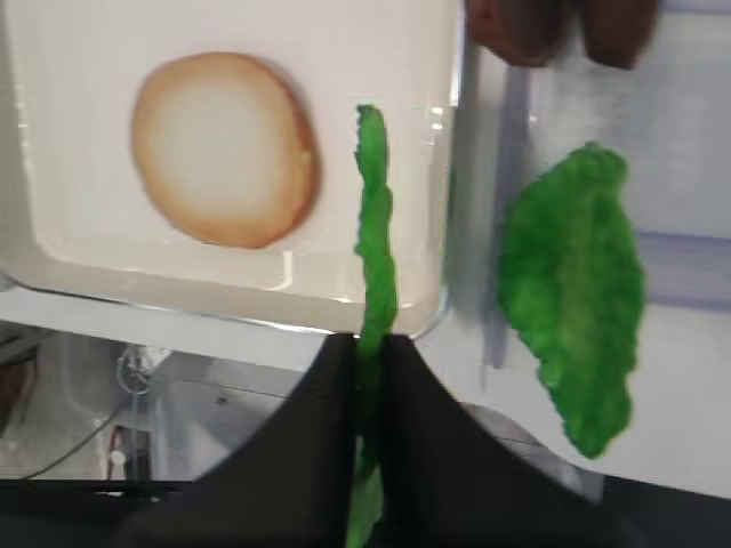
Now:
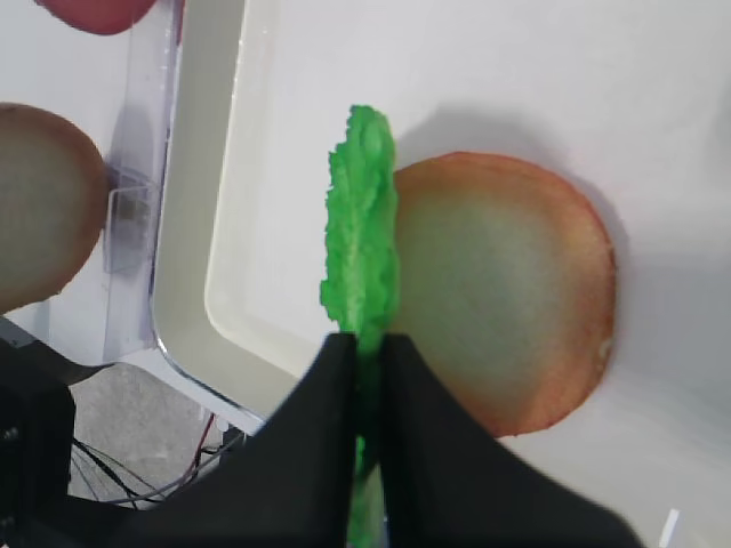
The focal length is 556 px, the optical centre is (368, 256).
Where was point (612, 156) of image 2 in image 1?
[288, 40]
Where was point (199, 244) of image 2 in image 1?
[21, 187]
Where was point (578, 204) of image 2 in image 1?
[271, 71]
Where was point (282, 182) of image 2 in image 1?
[78, 118]
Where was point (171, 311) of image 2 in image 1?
[9, 244]
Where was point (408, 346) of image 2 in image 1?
on the gripper
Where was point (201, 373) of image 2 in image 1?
[46, 285]
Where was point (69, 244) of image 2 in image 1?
out of view
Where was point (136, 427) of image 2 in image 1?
hidden
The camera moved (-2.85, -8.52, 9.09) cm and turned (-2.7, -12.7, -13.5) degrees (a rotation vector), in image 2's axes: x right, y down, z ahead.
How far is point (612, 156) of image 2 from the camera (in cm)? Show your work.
Same point in image 1: (288, 40)
Lens distortion: small
Without the rotation = (288, 40) rotated by (2.7, 12.7, 13.5) degrees = (467, 10)
Parallax in y = 10 - 156 = -146 px
Pixels from centre = 10 - 256 = -246 px
Depth = (focal length * move down - pixels from centre * move ahead) / parallax = (556 * (-8.52) - (-246) * 9.09) / (-146) = (-4737.12 - (-2236.14)) / (-146) = -2500.98 / (-146) = 17.1 cm
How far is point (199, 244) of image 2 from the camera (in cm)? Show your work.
Same point in image 1: (21, 187)
Lens distortion: small
Without the rotation = (21, 187) rotated by (2.7, 12.7, 13.5) degrees = (196, 110)
Parallax in y = 110 - 244 = -134 px
Pixels from centre = 110 - 256 = -146 px
Depth = (focal length * move down - pixels from centre * move ahead) / parallax = (556 * (-8.52) - (-146) * 9.09) / (-134) = (-4737.12 - (-1327.14)) / (-134) = -3409.98 / (-134) = 25.4 cm
